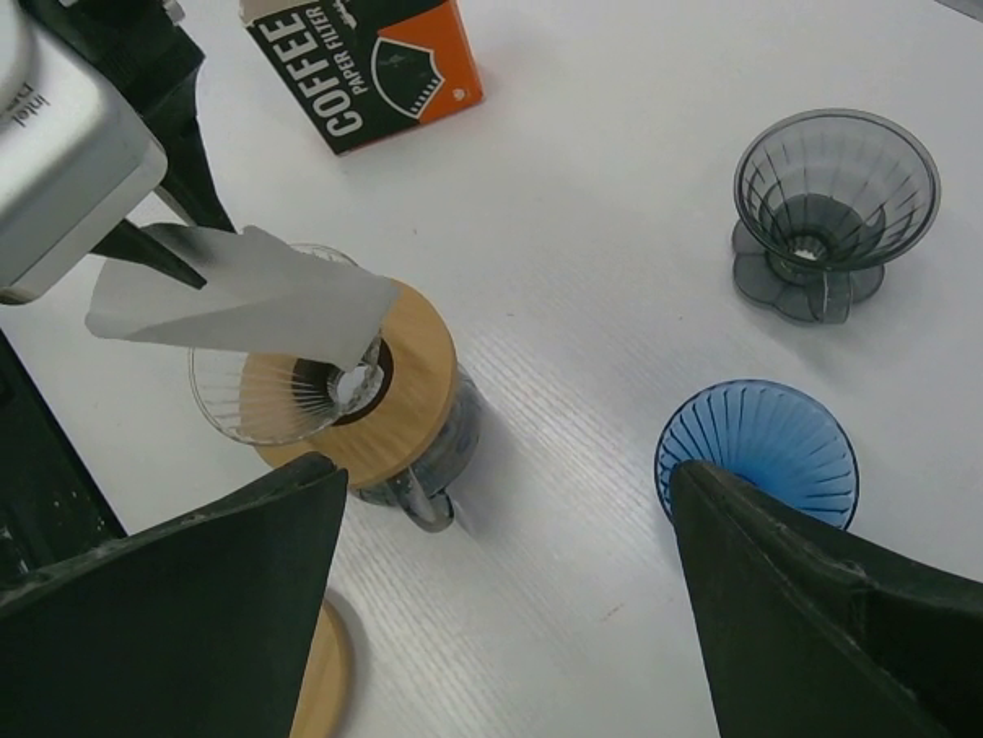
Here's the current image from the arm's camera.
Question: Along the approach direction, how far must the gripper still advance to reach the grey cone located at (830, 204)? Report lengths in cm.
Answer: 26.2 centimetres

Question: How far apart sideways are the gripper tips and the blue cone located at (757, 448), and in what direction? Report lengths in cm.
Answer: right: 13.5 centimetres

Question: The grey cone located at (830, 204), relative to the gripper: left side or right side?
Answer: right

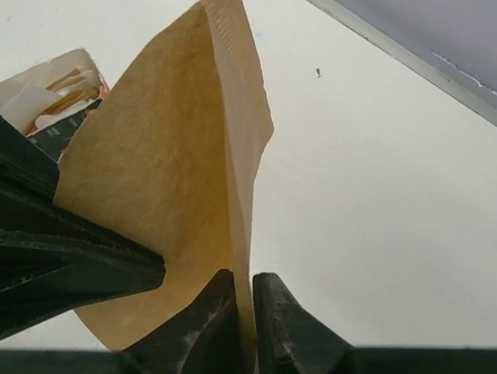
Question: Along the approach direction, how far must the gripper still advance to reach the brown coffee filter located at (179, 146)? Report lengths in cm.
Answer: 1.7 centimetres

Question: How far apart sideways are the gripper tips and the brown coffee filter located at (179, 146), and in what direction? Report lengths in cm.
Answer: left: 1.9 centimetres

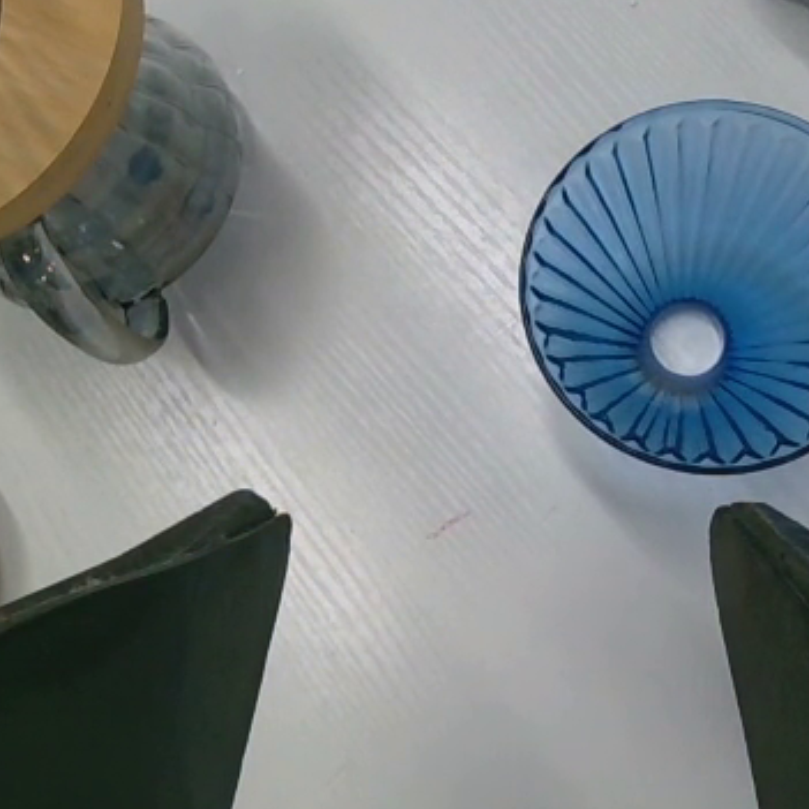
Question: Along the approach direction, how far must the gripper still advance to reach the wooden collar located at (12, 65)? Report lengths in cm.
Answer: 12.1 centimetres

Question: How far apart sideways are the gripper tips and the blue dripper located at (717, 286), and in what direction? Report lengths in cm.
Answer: right: 6.7 centimetres

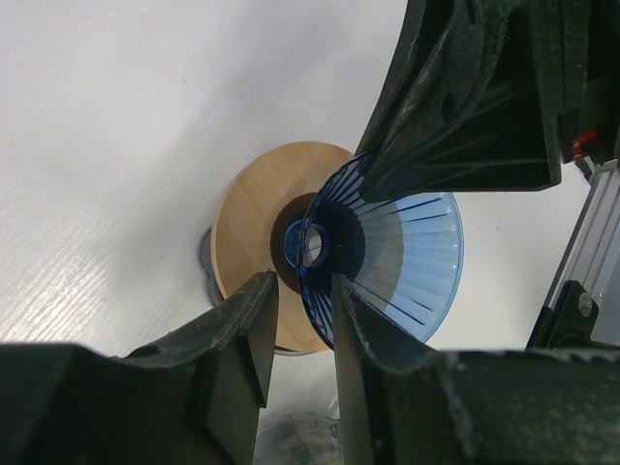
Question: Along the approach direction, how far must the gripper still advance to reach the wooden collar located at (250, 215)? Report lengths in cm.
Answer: 5.1 centimetres

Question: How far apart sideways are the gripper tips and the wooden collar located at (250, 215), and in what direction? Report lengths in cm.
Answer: left: 2.9 centimetres

